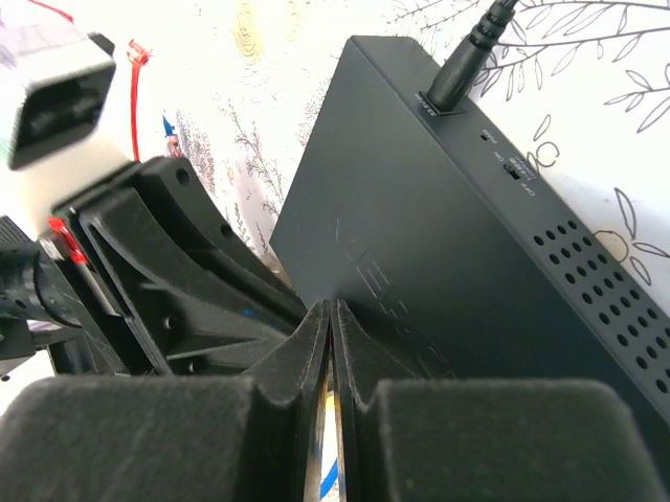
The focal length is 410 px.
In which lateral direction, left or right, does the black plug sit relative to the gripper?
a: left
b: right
b
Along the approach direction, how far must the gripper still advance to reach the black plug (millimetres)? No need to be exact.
15 mm
